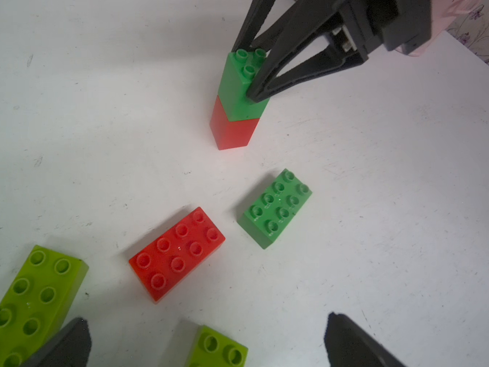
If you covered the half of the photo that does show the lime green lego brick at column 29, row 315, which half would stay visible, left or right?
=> right
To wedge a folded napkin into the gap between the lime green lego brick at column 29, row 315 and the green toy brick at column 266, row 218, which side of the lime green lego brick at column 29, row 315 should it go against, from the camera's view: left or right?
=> right
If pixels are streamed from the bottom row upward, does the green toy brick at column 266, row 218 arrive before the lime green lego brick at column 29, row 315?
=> no
